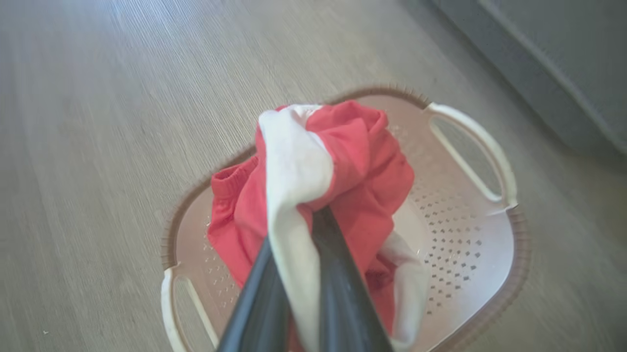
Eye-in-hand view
Is pixel (338, 16) nearer to the camera than the basket @ (456, 235), or the other way round?
(A) the basket @ (456, 235) (B) pixel (338, 16)
Answer:
(A)
Is pixel (126, 109) nearer to the camera than pixel (507, 149), or the other way round?
(A) pixel (126, 109) (B) pixel (507, 149)
Answer:
(B)
Is pixel (53, 99) nearer to the camera than pixel (454, 300), or the other way round?
(A) pixel (53, 99) (B) pixel (454, 300)
Answer:
(B)
Tell me the distance from the viewpoint to pixel (149, 115).
(A) 206 millimetres (B) 867 millimetres (C) 423 millimetres (D) 101 millimetres
Answer:
(C)
Estimate depth: pixel (235, 117).
(A) 859 millimetres (B) 407 millimetres (C) 193 millimetres
Answer:
(B)
how far is the basket @ (456, 235) from pixel (507, 149) in real life
(A) 307 millimetres (B) 193 millimetres
Answer:
(B)
how far apart pixel (149, 115) and pixel (53, 99)
(A) 228 millimetres (B) 136 millimetres
Answer:
(A)
Taking depth into account, what's the distance between pixel (338, 16) and pixel (454, 300)?
(A) 770 millimetres (B) 1263 millimetres (C) 470 millimetres (D) 287 millimetres
Answer:
(C)
